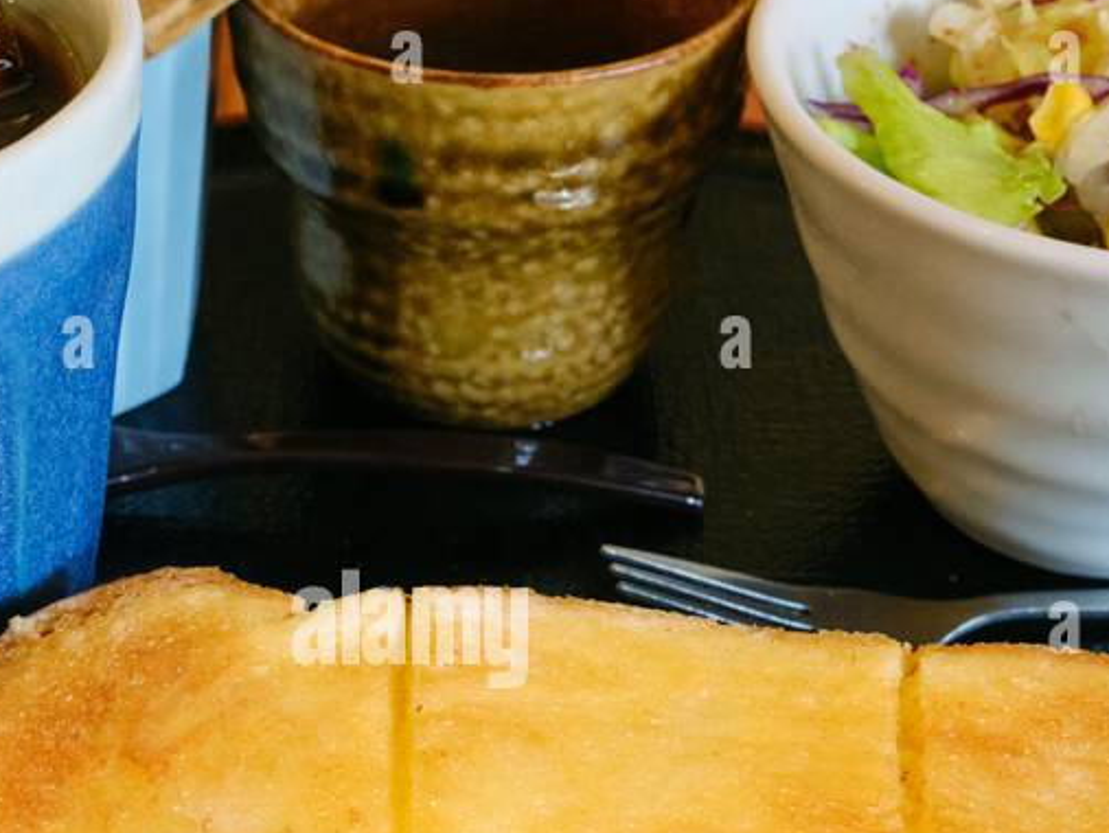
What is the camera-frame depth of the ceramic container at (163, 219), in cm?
41.4
